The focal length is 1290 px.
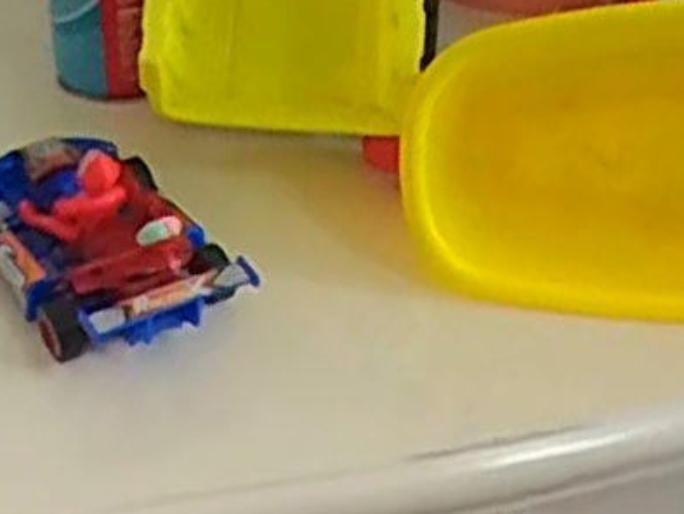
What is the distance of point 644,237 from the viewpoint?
1.798 ft

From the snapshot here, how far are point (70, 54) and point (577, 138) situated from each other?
0.254m

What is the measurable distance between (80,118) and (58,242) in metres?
0.122

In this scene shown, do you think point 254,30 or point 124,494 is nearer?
point 124,494

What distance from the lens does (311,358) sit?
0.501 m

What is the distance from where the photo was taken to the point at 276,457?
0.472 metres

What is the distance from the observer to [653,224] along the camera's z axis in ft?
1.794

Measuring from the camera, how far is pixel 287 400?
0.490 metres

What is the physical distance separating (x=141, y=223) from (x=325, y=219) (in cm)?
9.1

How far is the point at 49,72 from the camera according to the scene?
2.163 feet

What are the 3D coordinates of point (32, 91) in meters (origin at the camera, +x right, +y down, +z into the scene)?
(-0.157, -0.084, 0.656)

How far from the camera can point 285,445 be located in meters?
0.475

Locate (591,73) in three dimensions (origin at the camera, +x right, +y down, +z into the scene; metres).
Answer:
(0.103, -0.076, 0.529)

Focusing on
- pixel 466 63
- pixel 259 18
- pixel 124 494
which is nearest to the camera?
pixel 124 494

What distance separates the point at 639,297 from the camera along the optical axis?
540 mm

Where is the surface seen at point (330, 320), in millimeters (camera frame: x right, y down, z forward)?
(-4, 25, 512)

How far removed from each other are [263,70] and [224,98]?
2.3cm

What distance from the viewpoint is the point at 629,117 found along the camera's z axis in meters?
0.535

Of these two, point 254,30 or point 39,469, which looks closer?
point 39,469

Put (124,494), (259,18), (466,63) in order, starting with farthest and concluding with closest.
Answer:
(259,18)
(466,63)
(124,494)

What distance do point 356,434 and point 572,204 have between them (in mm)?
145

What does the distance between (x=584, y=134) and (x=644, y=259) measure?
5.9 cm
